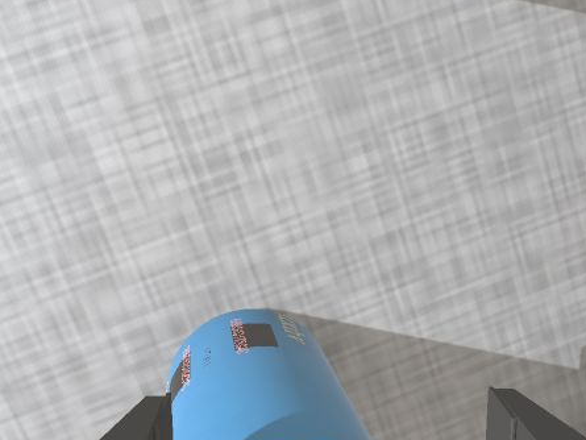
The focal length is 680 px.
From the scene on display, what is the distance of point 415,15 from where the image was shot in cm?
26.7

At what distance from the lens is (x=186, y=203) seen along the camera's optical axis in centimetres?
26.5

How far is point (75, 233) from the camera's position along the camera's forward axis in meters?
0.260

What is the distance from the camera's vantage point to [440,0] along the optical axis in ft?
0.876

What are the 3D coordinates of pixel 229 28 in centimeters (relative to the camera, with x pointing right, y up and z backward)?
(-2.4, 7.2, -25.7)

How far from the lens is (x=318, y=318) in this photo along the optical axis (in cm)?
28.0

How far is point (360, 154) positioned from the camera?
0.272 meters

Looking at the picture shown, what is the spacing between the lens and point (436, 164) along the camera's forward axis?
277mm

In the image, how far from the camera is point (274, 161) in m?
0.267

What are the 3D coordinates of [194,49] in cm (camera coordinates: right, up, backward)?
(-3.7, 6.4, -25.6)

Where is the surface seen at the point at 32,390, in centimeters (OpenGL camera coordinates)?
(-10.3, -6.7, -26.7)

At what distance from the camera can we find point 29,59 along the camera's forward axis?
0.815 ft
